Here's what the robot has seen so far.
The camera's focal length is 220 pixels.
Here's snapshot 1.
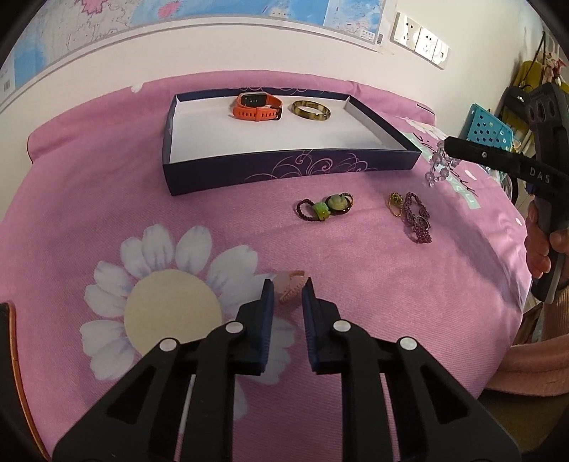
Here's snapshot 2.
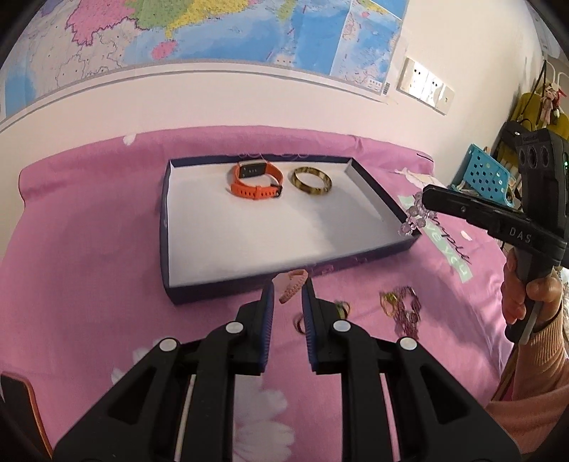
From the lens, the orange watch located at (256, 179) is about 29.8 cm away.
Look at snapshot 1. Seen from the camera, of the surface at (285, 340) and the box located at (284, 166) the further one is the box located at (284, 166).
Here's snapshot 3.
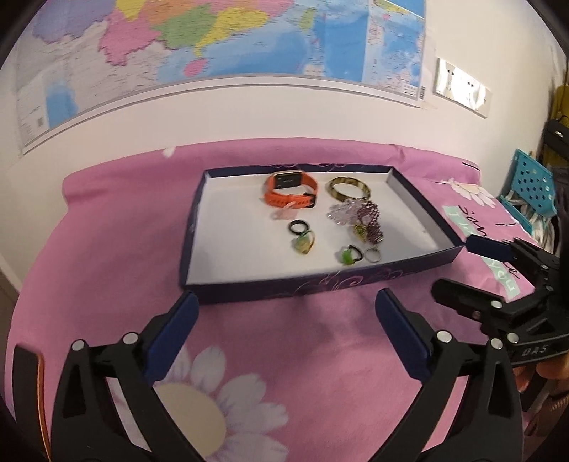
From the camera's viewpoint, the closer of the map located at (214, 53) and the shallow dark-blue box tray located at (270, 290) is the shallow dark-blue box tray.
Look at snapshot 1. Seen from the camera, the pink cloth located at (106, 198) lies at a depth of 14.8 cm.
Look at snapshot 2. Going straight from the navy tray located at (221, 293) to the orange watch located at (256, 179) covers 17.9 cm.
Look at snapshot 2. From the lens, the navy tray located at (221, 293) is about 16.8 cm away.
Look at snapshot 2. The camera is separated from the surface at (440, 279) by 24.4 cm.
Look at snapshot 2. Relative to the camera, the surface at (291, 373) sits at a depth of 14.3 cm.
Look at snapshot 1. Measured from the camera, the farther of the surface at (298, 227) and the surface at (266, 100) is the surface at (266, 100).
